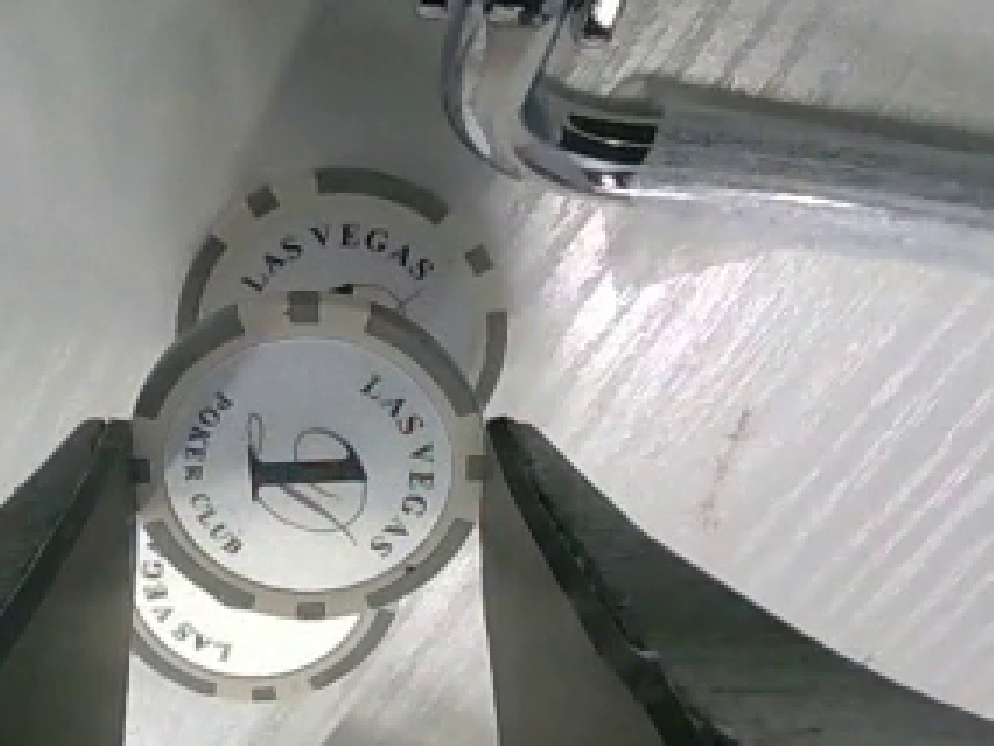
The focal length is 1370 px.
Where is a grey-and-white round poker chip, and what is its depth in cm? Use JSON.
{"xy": [313, 443], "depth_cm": 15.0}
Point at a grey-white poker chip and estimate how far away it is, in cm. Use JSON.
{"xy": [204, 646], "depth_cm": 18.3}
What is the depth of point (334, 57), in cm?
15.7
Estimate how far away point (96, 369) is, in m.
0.172
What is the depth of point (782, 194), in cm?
15.1
